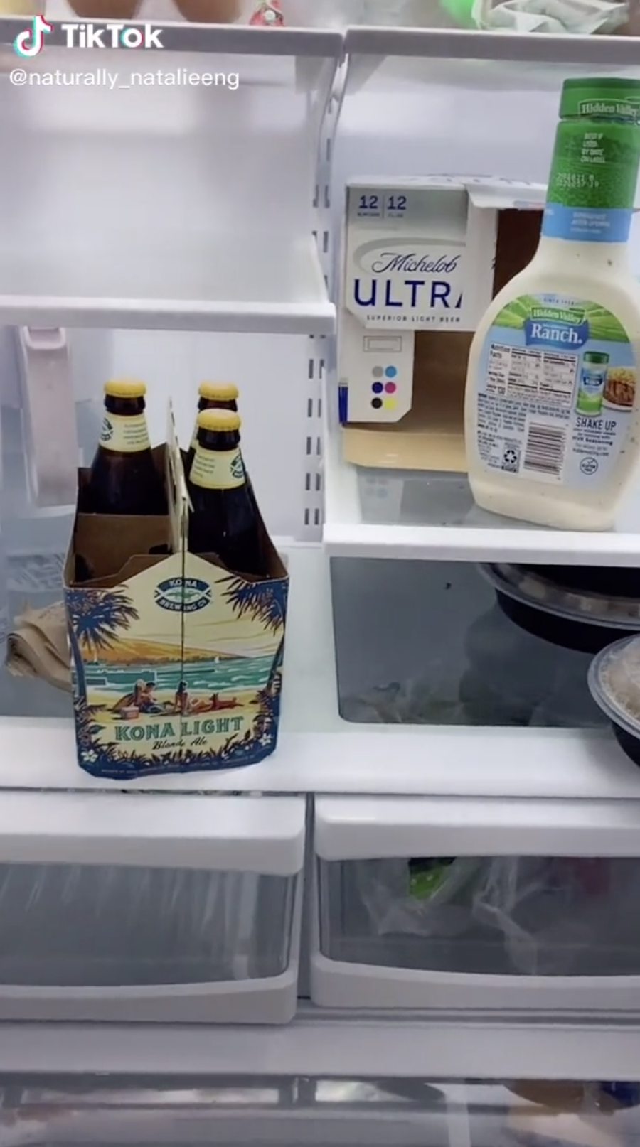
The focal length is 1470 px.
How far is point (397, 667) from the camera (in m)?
1.09
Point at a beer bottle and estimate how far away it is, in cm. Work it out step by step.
Pixel: (224, 498)
Edge pixels: (209, 410), (237, 573)
Size in pixels = √((237 - 209)² + (573 - 410)²) = 165 px
True size ≈ 10.5 cm
Depth = focal length · true size / size in pixels = 1470 · 10.5 / 165 = 93.5 cm
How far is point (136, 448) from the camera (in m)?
0.96
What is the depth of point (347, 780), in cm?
94.0
